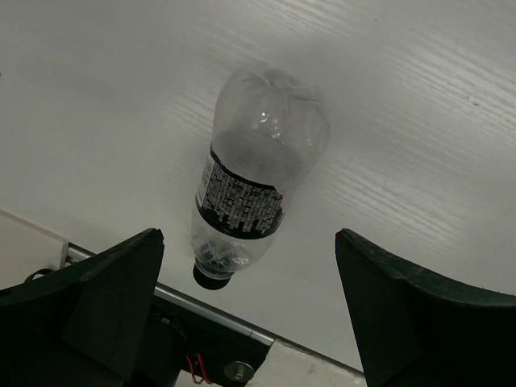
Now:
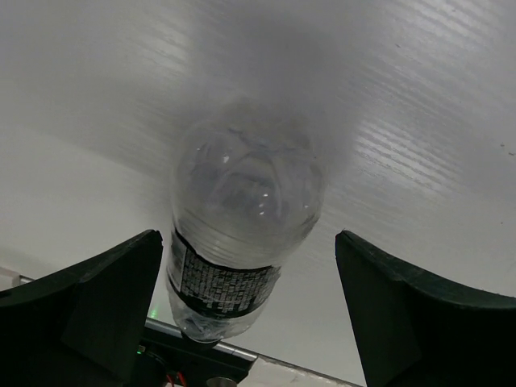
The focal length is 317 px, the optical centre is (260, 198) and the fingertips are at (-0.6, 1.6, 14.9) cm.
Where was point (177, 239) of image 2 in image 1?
[210, 157]
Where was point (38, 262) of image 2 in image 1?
[85, 227]
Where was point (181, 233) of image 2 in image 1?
[213, 149]
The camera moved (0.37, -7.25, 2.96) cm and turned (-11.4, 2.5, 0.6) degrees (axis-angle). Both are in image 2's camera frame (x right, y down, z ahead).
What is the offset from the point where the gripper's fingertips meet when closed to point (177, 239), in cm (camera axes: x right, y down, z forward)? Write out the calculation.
In image 1: (210, 157)
Lens distortion: small
Without the rotation = (210, 157) rotated by (11.4, -2.5, -0.6) degrees = (192, 90)
Parallax in y = 90 − 239 = -149 px
Pixels from centre = 90 − 198 = -108 px
Depth = (focal length × move down − pixels from centre × move ahead) / parallax = (317 × (-7.25) − (-108) × 2.96) / (-149) = (-2298.25 − (-319.68)) / (-149) = -1978.57 / (-149) = 13.3 cm
Right of the camera = (x − centre x) × depth / focal length = (177 − 260) × 13.3 / 317 = -3.5 cm
Down from the camera = (y − centre y) × depth / focal length = (239 − 198) × 13.3 / 317 = 1.7 cm
Offset = (right, down, depth) − fingertips = (-3.5, 1.7, 13.3) − (-0.6, 1.6, 14.9) = (-2.9, 0.1, -1.6) cm
Between the fingers? maybe
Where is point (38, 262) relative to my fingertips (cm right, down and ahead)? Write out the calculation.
In image 1: (85, 227)
Lens distortion: small
Without the rotation = (85, 227) rotated by (11.4, -2.5, -0.6) degrees = (66, 166)
Parallax in y = 166 − 262 = -96 px
Pixels from centre = 166 − 198 = -32 px
Depth = (focal length × move down − pixels from centre × move ahead) / parallax = (317 × (-7.25) − (-32) × 2.96) / (-96) = (-2298.25 − (-94.72)) / (-96) = -2203.53 / (-96) = 23.0 cm
Right of the camera ≈ -16.4 cm
Down from the camera ≈ 4.7 cm
Offset = (right, down, depth) − fingertips = (-16.4, 4.7, 23.0) − (-0.6, 1.6, 14.9) = (-15.8, 3.1, 8.1) cm
Between the fingers? no
